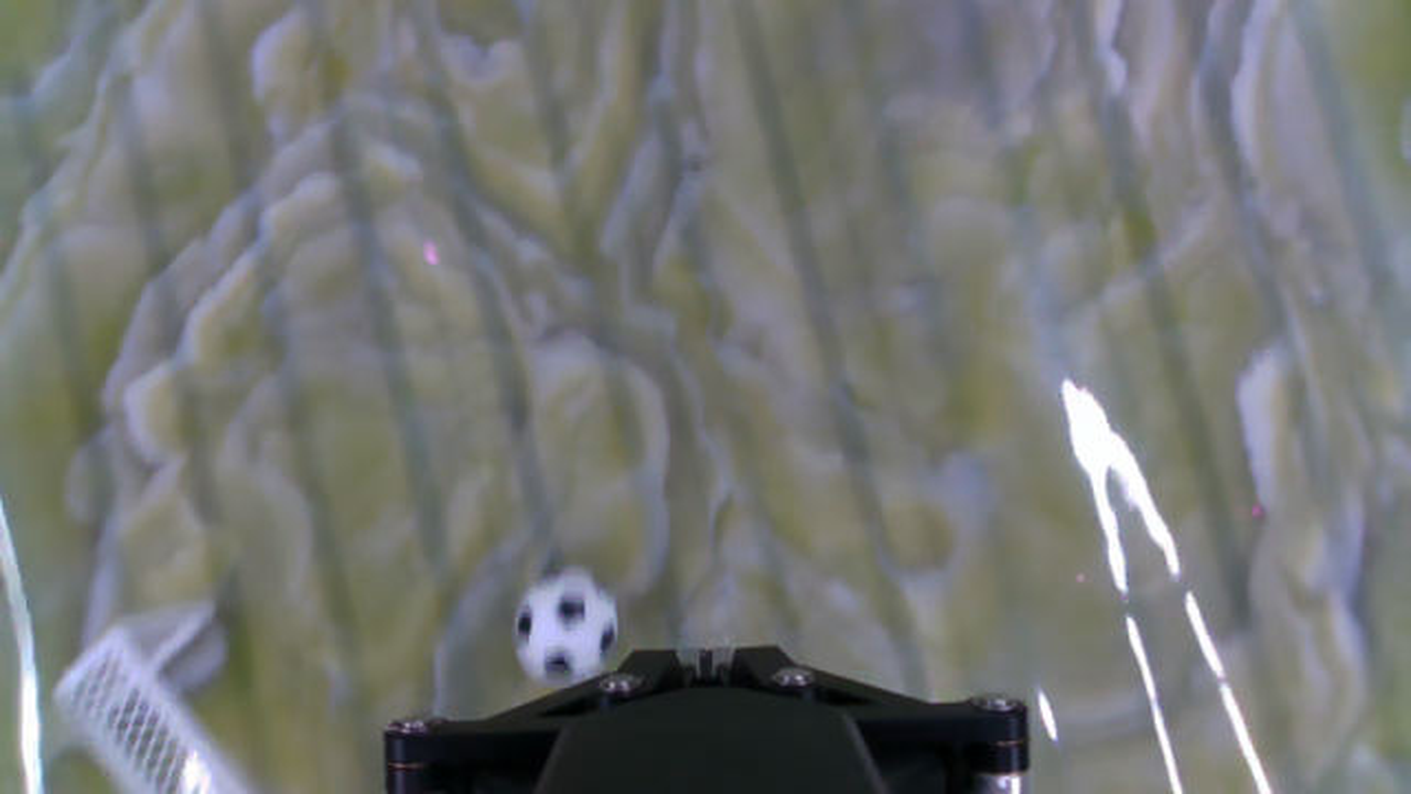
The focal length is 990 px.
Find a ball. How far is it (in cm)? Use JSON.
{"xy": [565, 618], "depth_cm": 33.4}
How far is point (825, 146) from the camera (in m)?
0.37
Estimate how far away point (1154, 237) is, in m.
0.36
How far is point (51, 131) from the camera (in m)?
0.38
